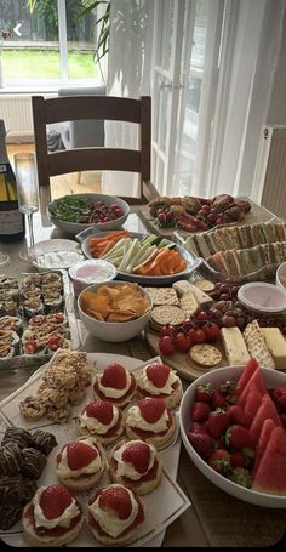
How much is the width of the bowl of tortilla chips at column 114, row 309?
I'd put it at 15 centimeters.
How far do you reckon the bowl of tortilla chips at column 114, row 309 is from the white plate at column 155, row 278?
The distance is about 20 centimeters.
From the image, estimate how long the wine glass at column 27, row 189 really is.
26 centimeters or so.
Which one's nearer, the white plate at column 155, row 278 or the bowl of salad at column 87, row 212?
the white plate
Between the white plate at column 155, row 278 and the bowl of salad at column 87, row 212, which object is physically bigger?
The white plate is larger.
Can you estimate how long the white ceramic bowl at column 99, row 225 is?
I make the white ceramic bowl at column 99, row 225 about 20 centimeters.
